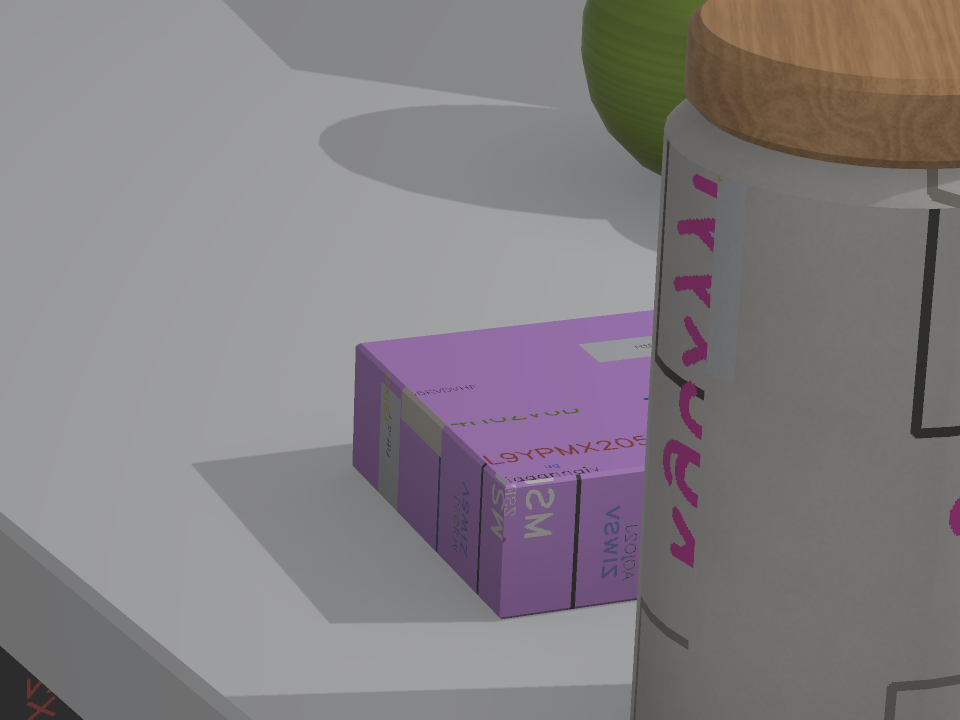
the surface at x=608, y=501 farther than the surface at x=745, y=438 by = 107 millimeters.
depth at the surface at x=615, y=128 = 979 millimeters.
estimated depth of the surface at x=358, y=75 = 1076 millimeters.
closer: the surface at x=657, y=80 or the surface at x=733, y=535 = The surface at x=733, y=535.
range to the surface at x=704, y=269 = 640 millimeters.
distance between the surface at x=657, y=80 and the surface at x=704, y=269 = 321 millimeters.
